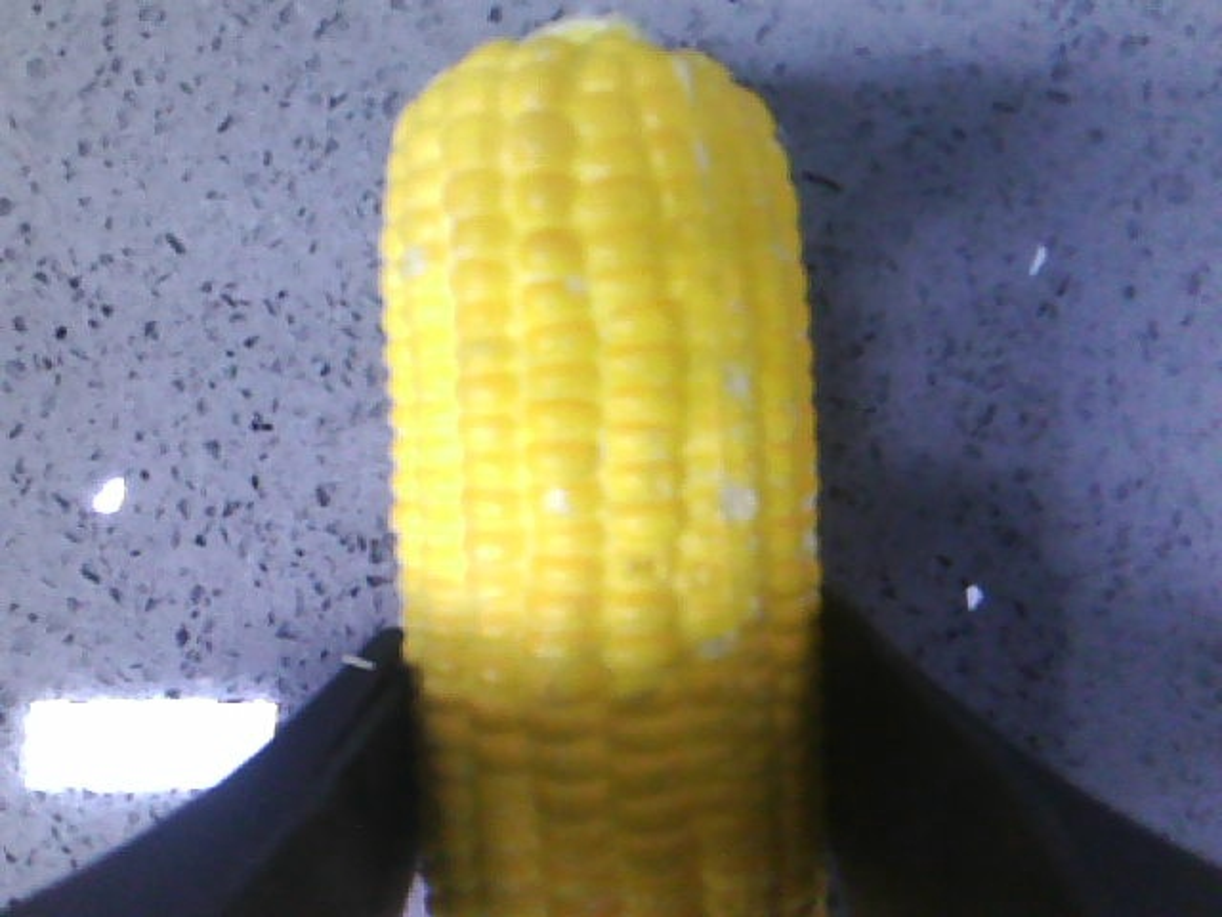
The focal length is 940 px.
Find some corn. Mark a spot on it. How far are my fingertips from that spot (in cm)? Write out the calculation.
Where the fingertips would meet: pixel (629, 694), depth ≈ 11.7 cm
Corn: pixel (596, 281), depth ≈ 9.4 cm
Forward = object depth - fingertip depth = 9.4 - 11.7 = -2.3 cm
Right of the fingertips ≈ -0.4 cm
Down from the fingertips ≈ -4.7 cm
Total distance = √(forward² + right² + down²) = √((-2.3)² + (-0.4)² + (-4.7)²) = 5.2 cm
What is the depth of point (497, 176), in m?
0.10
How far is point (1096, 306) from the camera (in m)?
0.14
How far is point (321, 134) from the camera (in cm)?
14.2
